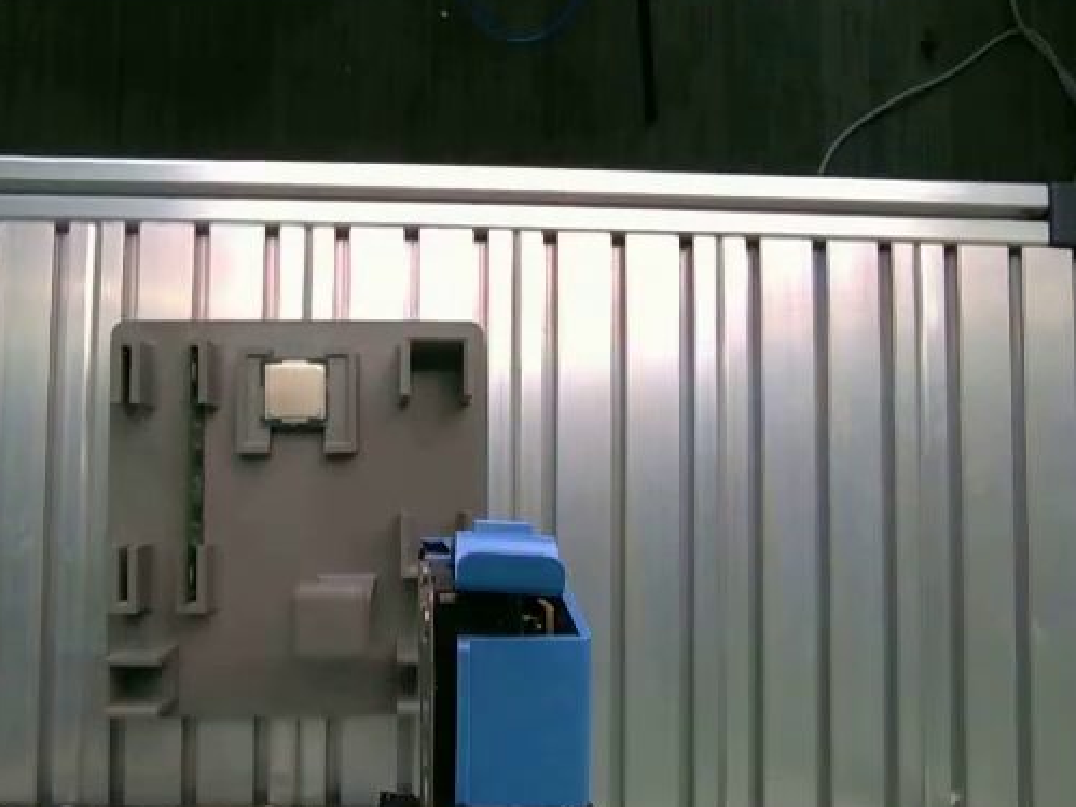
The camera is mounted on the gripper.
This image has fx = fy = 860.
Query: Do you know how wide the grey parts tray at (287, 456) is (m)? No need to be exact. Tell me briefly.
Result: 0.20 m
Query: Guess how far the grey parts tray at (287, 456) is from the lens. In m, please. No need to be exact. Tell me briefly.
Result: Looks like 0.47 m.
